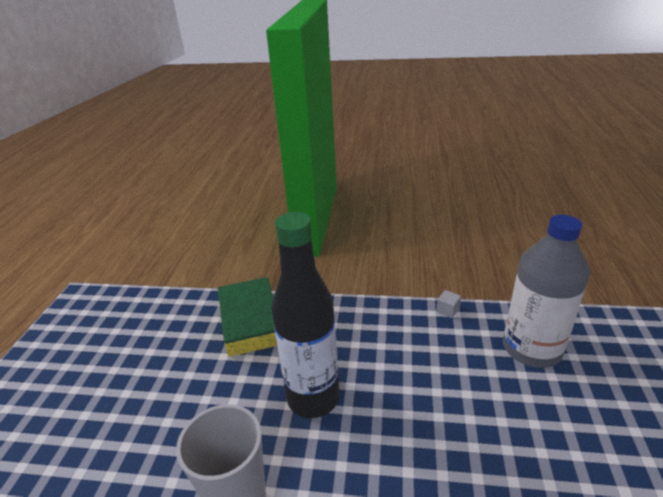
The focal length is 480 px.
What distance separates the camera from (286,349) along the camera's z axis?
460 mm

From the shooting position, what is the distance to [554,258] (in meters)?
0.483

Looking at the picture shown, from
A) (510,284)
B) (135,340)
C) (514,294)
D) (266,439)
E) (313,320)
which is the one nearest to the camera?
(313,320)

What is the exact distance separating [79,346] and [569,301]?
59.3 centimetres

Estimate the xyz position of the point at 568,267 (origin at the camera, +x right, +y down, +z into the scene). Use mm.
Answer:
(240, 20, 480)

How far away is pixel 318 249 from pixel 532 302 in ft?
4.745

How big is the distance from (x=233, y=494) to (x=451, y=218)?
6.286 feet

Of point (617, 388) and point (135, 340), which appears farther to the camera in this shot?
point (135, 340)

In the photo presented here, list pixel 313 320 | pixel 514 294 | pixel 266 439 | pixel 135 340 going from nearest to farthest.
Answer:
1. pixel 313 320
2. pixel 266 439
3. pixel 514 294
4. pixel 135 340

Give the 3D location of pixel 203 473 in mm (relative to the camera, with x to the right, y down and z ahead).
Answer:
(-109, 191, 405)

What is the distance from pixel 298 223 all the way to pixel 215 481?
20.7 centimetres

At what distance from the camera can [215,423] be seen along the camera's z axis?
1.314ft

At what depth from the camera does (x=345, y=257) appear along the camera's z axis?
194.5 centimetres

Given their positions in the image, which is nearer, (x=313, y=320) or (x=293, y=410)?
(x=313, y=320)

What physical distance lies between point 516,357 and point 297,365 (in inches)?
10.58

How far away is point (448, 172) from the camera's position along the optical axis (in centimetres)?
252.4

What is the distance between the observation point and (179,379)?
56.6 centimetres

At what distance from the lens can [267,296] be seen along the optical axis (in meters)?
0.636

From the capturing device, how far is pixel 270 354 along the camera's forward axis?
59.2 centimetres

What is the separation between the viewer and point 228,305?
2.056 feet

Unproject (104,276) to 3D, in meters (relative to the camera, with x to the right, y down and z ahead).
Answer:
(-0.920, 0.112, 1.924)

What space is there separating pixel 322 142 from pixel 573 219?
154.3 cm
